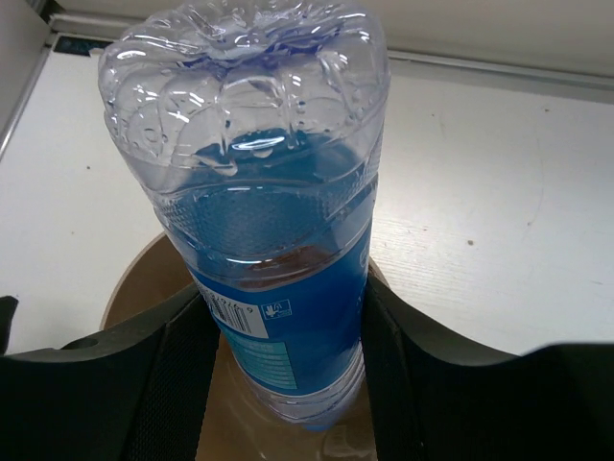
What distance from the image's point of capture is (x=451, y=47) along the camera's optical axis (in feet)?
1.649

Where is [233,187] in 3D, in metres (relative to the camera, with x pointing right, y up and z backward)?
(-0.019, 0.012, -0.095)

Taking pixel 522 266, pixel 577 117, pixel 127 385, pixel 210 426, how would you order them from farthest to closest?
pixel 577 117, pixel 522 266, pixel 210 426, pixel 127 385

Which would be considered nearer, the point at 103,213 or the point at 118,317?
the point at 118,317

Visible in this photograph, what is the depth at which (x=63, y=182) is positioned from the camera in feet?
1.848

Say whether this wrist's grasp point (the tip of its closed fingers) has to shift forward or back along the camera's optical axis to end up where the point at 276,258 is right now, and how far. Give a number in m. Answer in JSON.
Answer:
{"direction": "back", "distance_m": 0.052}

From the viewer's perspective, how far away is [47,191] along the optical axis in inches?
22.20

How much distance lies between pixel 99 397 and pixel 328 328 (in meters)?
0.074

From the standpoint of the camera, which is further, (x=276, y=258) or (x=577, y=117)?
(x=577, y=117)

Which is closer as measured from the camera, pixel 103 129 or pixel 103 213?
pixel 103 213

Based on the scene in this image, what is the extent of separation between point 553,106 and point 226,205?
0.541 meters

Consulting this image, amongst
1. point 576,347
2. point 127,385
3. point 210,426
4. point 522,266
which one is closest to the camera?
point 576,347

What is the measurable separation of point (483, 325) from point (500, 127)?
25.5 cm

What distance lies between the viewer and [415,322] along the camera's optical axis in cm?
9.3

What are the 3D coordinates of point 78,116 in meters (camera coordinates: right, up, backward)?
(-0.363, 0.189, -0.589)

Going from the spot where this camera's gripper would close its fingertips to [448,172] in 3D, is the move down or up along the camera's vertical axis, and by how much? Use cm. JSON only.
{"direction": "up", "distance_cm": 9.9}

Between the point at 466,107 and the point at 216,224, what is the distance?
498mm

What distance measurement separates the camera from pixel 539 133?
1.567ft

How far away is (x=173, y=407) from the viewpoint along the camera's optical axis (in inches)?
3.70

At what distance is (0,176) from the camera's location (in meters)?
0.584

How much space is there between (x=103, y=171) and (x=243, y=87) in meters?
0.540

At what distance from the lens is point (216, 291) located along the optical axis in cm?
10.7

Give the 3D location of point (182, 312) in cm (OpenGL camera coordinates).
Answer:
(-3.4, -2.1, -10.1)

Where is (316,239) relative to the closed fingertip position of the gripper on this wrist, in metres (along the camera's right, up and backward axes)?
(0.009, 0.016, 0.051)

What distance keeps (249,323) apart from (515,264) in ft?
1.395

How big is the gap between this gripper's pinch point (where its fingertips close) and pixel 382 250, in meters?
0.336

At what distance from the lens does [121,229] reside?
20.87 inches
